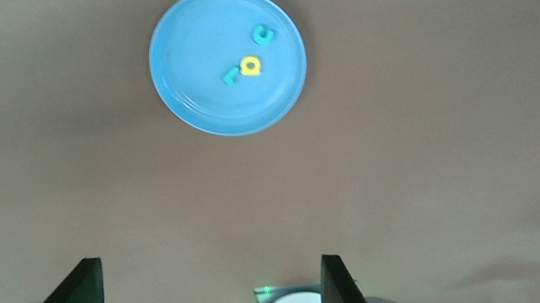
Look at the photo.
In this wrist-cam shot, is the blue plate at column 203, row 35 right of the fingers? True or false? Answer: False.
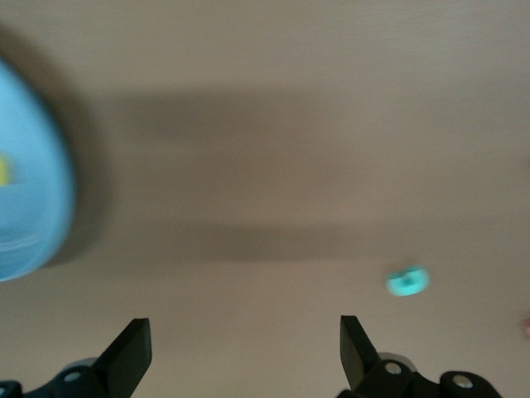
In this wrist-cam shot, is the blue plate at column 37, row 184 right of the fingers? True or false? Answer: False.
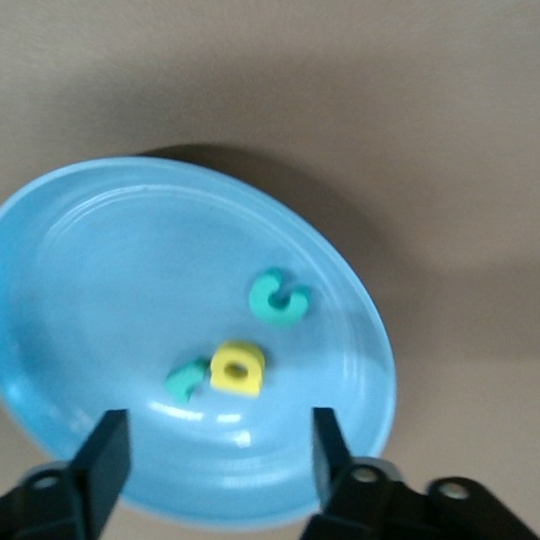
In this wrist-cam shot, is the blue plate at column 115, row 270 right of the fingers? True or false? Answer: False.
